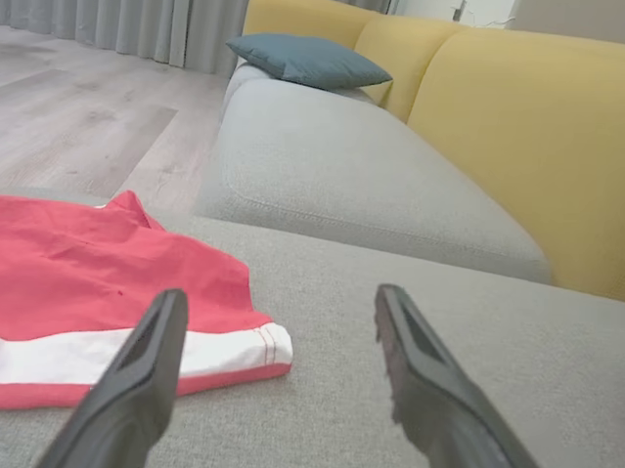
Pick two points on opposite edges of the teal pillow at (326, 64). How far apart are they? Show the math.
True span ≈ 64.7 cm
Edge pixels: (227, 42), (390, 79)
Span in the image = √((390 - 227)² + (79 - 42)²) = 167 px
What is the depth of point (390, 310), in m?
0.094
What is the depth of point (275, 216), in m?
0.671
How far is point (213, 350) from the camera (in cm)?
27.8
